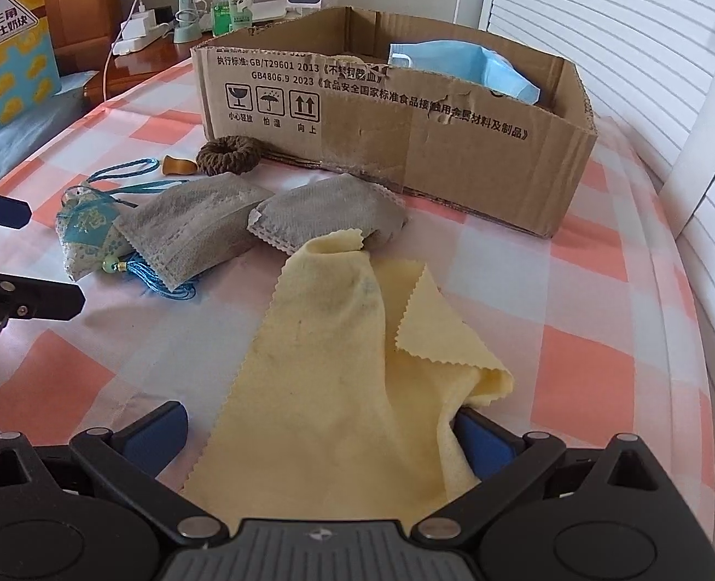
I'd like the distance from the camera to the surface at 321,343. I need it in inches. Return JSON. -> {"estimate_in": 6.6}
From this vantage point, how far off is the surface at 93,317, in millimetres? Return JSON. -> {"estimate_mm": 168}
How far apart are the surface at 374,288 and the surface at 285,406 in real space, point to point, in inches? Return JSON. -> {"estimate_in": 2.4}
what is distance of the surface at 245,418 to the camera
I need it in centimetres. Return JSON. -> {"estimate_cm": 14.4}
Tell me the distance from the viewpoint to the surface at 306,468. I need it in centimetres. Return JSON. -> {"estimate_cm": 13.3}
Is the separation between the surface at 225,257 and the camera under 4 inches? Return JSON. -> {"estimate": false}
